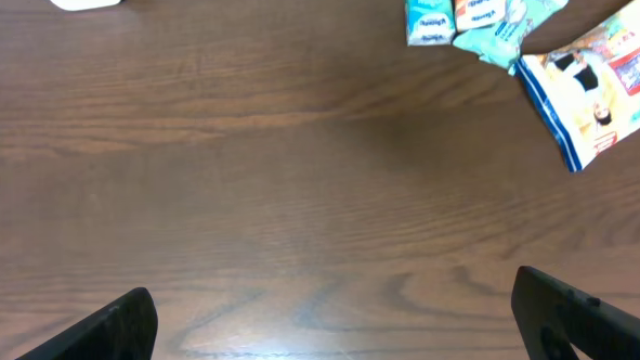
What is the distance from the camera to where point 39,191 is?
415mm

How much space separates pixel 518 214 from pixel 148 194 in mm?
418

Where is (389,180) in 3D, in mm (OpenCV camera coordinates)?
(79, 1, 400)

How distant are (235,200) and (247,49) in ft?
0.635

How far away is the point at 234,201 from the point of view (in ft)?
1.319

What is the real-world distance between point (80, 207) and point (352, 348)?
34.7 centimetres

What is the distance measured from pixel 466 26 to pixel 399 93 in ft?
0.354

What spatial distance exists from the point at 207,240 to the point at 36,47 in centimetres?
35.3

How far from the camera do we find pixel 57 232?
403 mm

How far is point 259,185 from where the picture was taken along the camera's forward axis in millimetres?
405

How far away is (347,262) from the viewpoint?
15.01 inches

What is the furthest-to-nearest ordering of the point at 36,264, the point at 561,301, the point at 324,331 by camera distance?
the point at 36,264 > the point at 324,331 > the point at 561,301

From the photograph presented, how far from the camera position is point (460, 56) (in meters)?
0.431

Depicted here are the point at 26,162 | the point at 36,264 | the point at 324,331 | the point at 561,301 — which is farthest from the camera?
the point at 26,162

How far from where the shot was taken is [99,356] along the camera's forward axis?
69 millimetres

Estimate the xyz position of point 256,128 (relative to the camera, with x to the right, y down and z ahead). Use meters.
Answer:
(-0.076, -0.061, 0.421)

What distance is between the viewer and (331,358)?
361 mm

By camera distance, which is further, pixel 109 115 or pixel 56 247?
pixel 109 115

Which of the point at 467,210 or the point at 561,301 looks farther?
the point at 467,210

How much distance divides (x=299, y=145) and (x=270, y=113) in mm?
55

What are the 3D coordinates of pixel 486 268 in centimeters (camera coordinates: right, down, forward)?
(17.8, 9.4, 37.3)

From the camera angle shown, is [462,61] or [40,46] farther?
[40,46]

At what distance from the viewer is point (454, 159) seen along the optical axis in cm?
40.1
